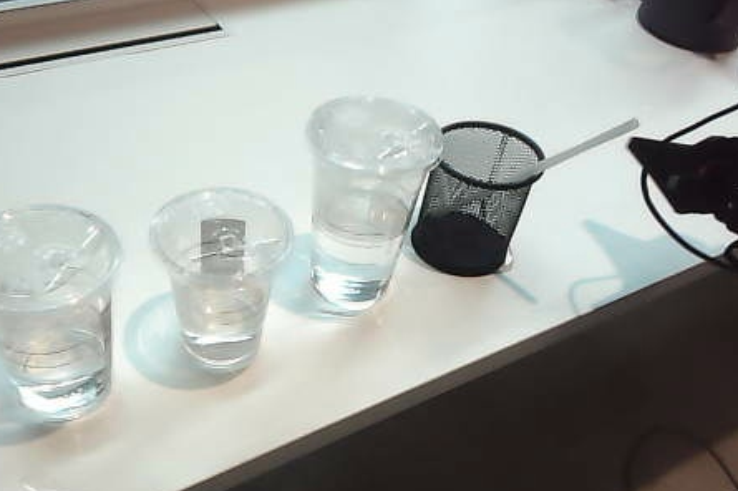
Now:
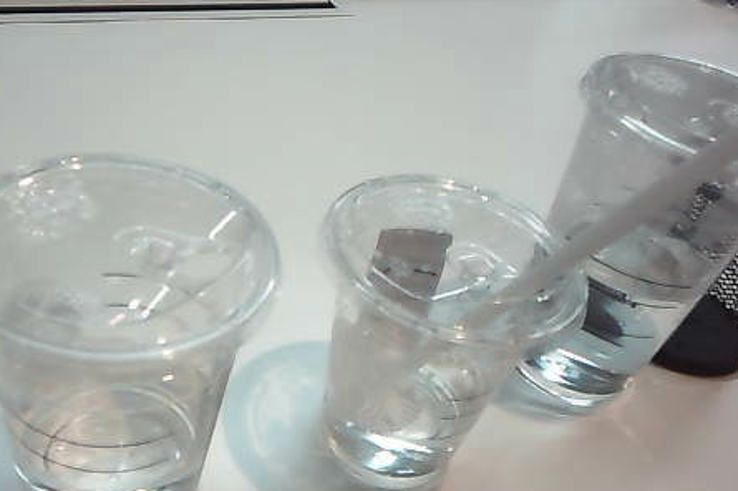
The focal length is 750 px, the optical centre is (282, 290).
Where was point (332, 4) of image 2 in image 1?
[220, 26]
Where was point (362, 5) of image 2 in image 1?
[246, 23]
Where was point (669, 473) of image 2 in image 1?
[398, 343]
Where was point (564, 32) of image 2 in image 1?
[407, 23]
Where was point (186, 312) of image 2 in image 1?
[78, 280]
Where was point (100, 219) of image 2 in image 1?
[28, 243]
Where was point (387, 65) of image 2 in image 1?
[257, 76]
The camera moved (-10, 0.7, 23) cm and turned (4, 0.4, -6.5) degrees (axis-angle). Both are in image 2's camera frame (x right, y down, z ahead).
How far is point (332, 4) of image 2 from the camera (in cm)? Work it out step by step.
Same point in image 1: (220, 26)
Lens distortion: small
Corrected for the turn = (220, 26) rotated by (-4, -0.4, 6.5) degrees = (243, 78)
Disparity in x = 243 - 332 = -89 px
Pixels from centre = 243 - 282 = -39 px
Depth = (focal length * move right - pixels from centre * move ahead) / disparity = (750 * (-10) - (-39) * 23) / (-89) = (-7500 - (-897)) / (-89) = -6603 / (-89) = 74.2 cm
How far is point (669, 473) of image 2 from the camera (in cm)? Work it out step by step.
Same point in image 1: (398, 343)
Lens distortion: small
Corrected for the turn = (398, 343) rotated by (-4, -0.4, 6.5) degrees = (384, 408)
Disparity in x = 384 - 669 = -285 px
Pixels from centre = 384 - 282 = 102 px
Depth = (focal length * move right - pixels from centre * move ahead) / disparity = (750 * (-10) - 102 * 23) / (-285) = (-7500 - 2346) / (-285) = -9846 / (-285) = 34.5 cm
